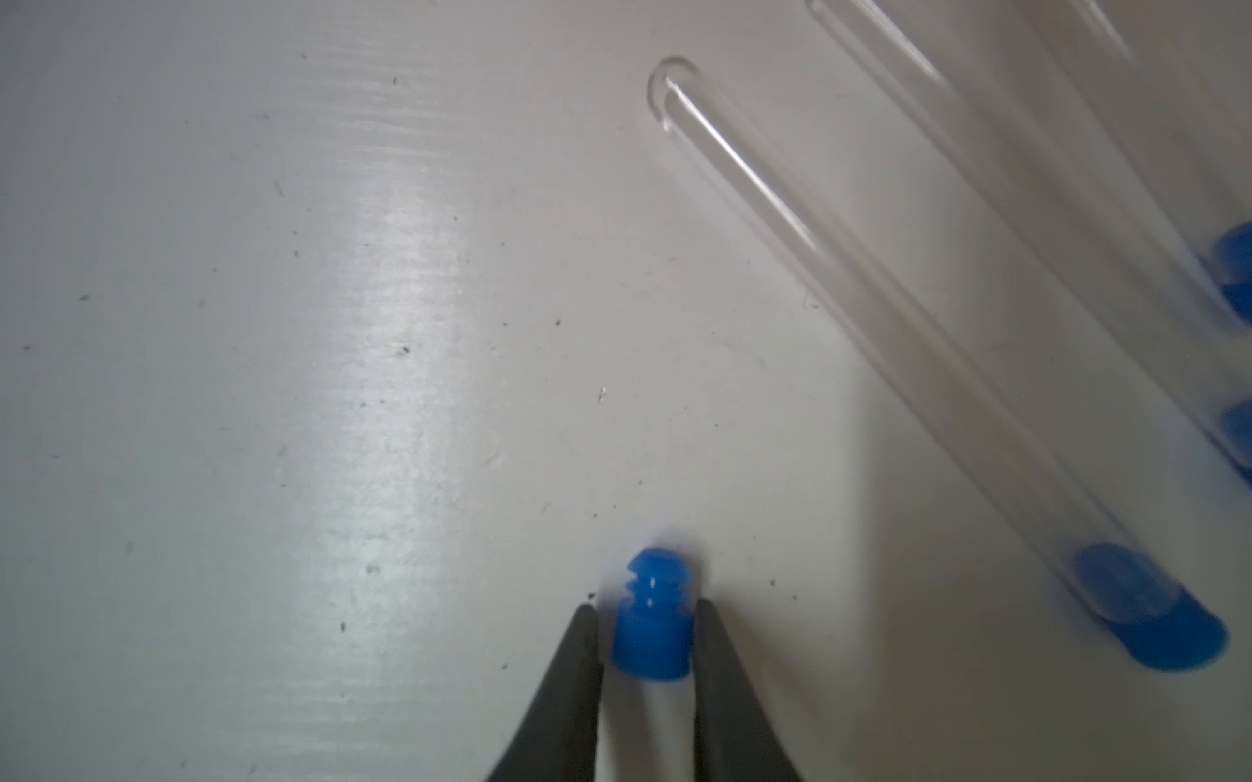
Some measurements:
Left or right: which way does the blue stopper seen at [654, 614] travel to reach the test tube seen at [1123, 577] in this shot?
Right
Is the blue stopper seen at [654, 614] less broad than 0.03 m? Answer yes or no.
Yes
